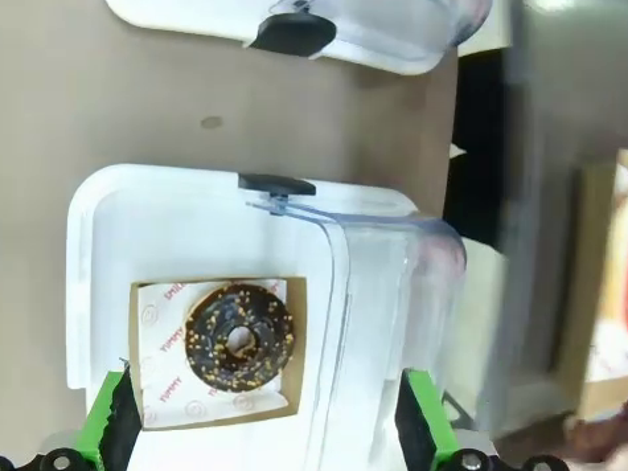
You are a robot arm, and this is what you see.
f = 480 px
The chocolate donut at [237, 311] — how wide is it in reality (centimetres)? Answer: Best guess: 8.9 cm.
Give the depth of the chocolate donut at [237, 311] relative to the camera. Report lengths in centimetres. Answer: It's about 37.8 cm away.
